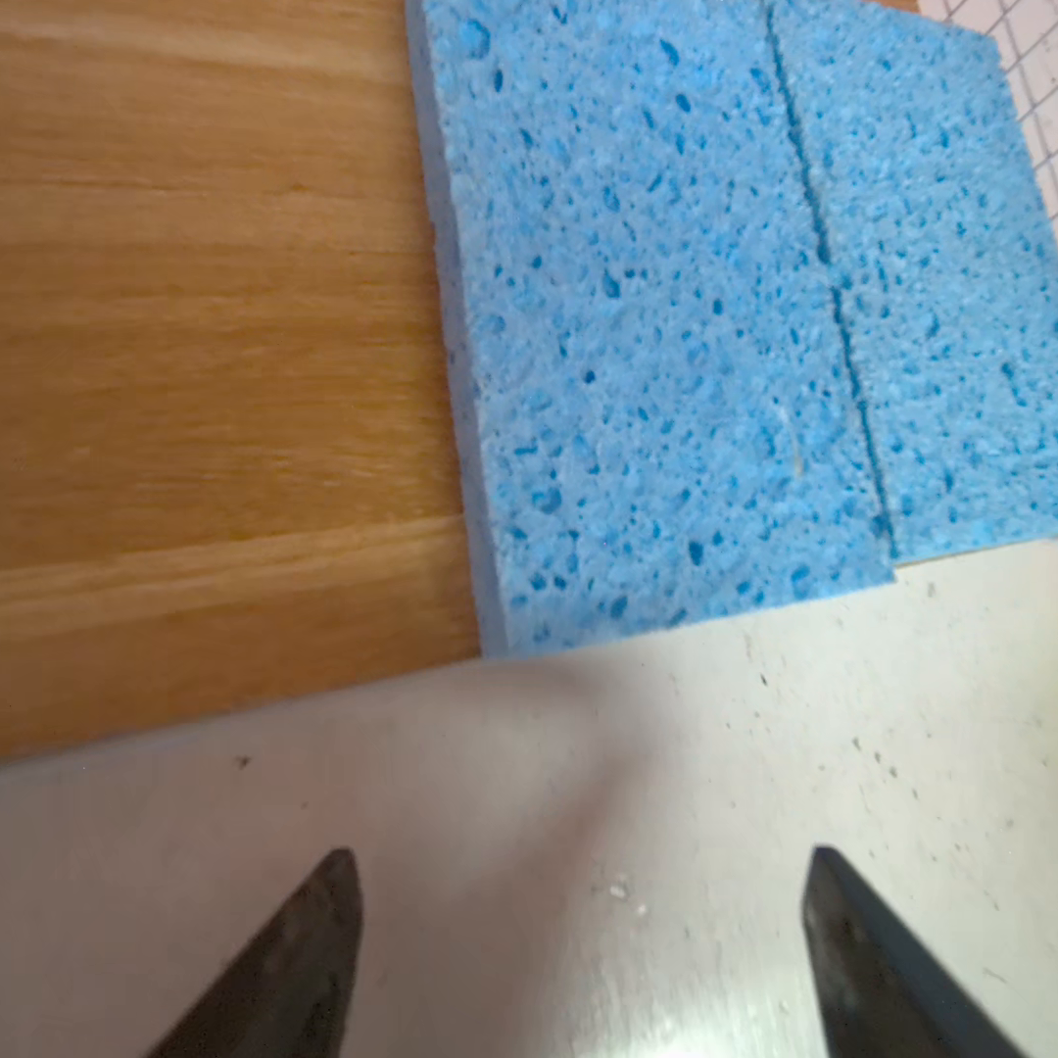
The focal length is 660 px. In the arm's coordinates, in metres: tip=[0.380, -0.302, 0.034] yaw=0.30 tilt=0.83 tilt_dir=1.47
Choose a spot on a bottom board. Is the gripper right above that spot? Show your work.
Bottom board: pixel (43, 296)
Where the gripper would land: (529, 869)
Offset right in the image ≈ -0.078 m
Offset up in the image ≈ 0.075 m
Image right, in the arm's axes = (cos(yaw), sin(yaw)) = (cos(0.30), sin(0.30)) = (0.955, 0.296)
Image up, in the arm's axes = (-sin(yaw), cos(yaw)) = (-0.296, 0.955)
Move = offset right · image right + offset up · image up = -0.078 · (0.955, 0.296) + 0.075 · (-0.296, 0.955) = (-0.097, 0.049) m
Goal = tip + move = (0.380, -0.302) + (-0.097, 0.049) = (0.283, -0.253) m
Distance to move = √((-0.097)² + 0.049²) = 0.109 m
Lined up (within 0.02 m)? 0.109 ≥ 0.02, so no
